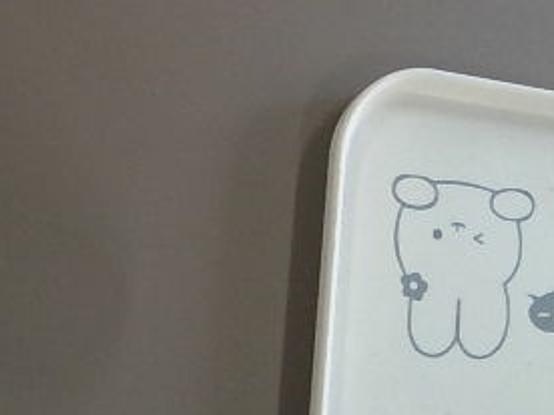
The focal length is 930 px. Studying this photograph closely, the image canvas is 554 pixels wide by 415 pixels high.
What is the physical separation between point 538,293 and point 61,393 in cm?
18.0

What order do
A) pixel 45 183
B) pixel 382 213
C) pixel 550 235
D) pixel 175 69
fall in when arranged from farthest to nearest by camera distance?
pixel 550 235
pixel 382 213
pixel 175 69
pixel 45 183

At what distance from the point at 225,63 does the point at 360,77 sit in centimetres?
5.1

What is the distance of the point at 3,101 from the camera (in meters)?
0.28

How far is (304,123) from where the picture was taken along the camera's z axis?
12.76 inches

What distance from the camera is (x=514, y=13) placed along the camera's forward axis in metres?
0.36

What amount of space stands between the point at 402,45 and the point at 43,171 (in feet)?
0.46

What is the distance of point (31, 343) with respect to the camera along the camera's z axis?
0.922 ft

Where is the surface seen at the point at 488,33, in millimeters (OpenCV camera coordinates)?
(79, -66, 359)

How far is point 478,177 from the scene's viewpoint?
351 mm

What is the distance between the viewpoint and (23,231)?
0.924 ft

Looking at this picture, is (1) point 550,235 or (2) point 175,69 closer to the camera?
(2) point 175,69

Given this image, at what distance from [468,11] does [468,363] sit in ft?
0.42

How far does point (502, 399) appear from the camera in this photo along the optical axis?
34.9 cm

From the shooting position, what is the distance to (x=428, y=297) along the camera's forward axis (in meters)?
0.34

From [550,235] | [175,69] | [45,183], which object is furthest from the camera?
[550,235]

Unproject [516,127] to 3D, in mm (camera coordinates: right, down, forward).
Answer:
(89, -30, 359)

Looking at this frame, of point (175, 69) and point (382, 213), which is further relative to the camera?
point (382, 213)

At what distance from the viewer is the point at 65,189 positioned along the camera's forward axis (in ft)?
0.94

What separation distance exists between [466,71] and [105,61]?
0.14 m

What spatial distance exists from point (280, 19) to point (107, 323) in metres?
0.12

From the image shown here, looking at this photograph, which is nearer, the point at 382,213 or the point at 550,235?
the point at 382,213

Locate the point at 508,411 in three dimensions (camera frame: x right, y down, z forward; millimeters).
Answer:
(82, 73, 350)
